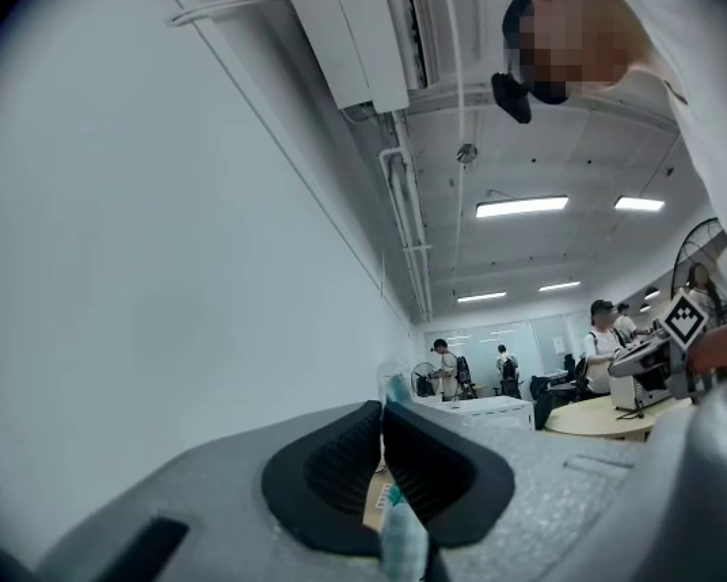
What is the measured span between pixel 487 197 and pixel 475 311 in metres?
3.24

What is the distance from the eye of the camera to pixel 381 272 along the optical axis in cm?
268.9

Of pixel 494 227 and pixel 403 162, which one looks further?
pixel 494 227

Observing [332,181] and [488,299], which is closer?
[332,181]

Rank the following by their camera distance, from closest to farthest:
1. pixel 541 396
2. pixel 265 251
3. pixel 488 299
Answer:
pixel 265 251, pixel 541 396, pixel 488 299

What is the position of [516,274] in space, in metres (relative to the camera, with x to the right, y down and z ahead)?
(4.110, -0.491, 4.682)

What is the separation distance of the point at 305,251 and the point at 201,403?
31.38 inches

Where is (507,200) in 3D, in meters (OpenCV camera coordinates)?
(1.658, -1.092, 1.957)

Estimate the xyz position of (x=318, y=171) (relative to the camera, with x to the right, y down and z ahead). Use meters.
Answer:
(-0.326, -0.836, 1.323)

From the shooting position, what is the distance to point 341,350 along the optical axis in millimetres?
1234

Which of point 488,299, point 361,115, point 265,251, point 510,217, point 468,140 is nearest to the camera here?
point 265,251

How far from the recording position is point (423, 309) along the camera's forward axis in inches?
189.69

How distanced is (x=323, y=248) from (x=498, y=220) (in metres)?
3.62

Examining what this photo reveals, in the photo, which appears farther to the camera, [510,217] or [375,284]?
[510,217]

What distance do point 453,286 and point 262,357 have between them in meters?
5.57

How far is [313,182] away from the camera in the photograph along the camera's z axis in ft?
3.84

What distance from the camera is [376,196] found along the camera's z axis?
8.398 feet

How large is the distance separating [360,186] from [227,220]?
206.0 centimetres

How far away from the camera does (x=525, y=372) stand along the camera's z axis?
158.04 inches

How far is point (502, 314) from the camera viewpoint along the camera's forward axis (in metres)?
4.70

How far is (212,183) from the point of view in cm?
52.5

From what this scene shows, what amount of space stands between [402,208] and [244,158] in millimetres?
1660

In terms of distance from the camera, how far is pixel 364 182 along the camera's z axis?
7.473 ft
